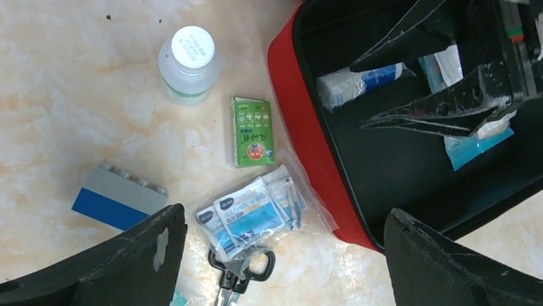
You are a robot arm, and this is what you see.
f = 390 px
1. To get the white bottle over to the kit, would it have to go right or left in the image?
right
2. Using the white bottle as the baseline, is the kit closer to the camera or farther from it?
farther
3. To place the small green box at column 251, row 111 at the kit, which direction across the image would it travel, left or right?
right
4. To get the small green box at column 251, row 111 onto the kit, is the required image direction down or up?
down
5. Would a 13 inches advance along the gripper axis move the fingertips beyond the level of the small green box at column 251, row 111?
yes
